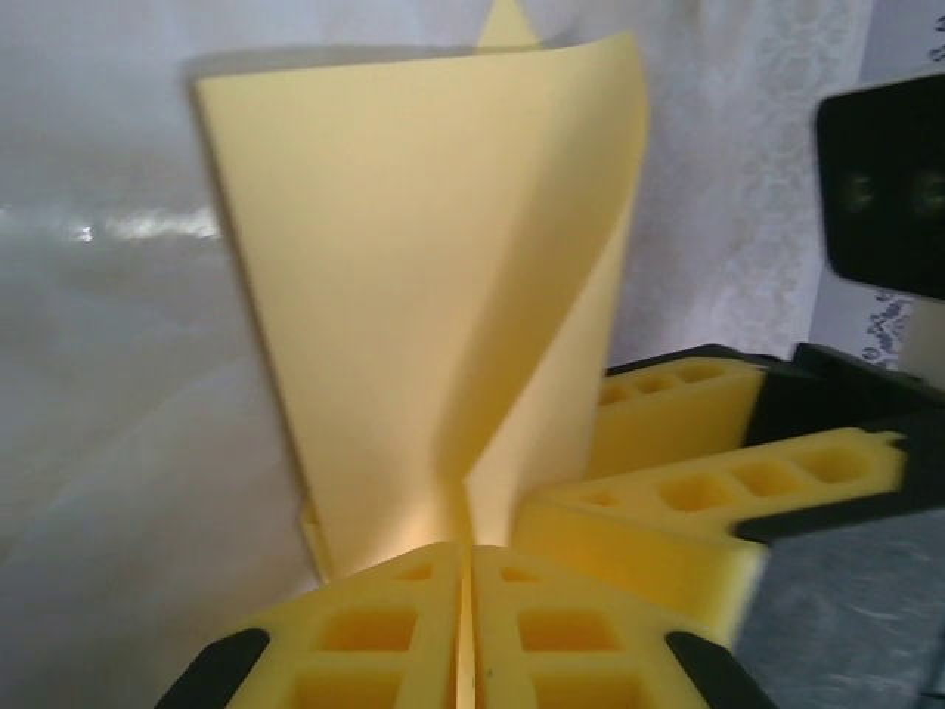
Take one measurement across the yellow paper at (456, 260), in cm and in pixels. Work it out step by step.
True size ≈ 7.7 cm
Edge pixels: (416, 62), (510, 518)
Size in the image = √((510 - 416)² + (518 - 62)²) = 466 px
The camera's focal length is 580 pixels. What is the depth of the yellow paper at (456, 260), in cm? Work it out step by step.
Depth = focal length · true size / size in the image = 580 · 7.7 / 466 = 9.6 cm
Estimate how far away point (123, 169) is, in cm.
6.0
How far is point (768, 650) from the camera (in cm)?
7.3
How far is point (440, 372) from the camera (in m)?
0.107
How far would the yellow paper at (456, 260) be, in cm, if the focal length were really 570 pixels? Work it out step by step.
Depth = focal length · true size / size in the image = 570 · 7.7 / 466 = 9.4 cm
